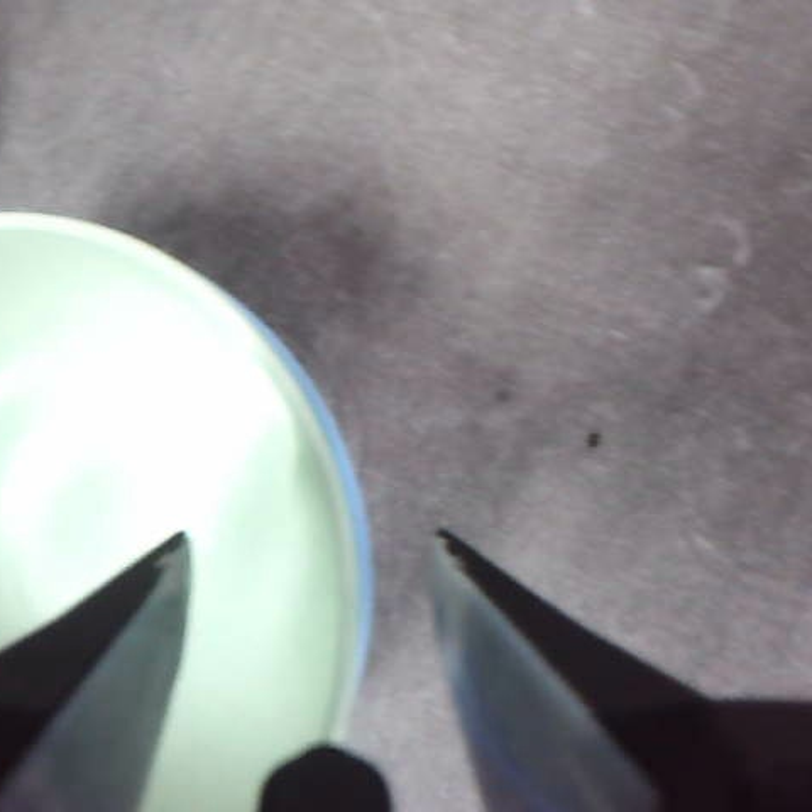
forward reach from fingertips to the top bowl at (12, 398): 6.8cm.
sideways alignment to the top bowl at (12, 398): Left by 7.7cm.
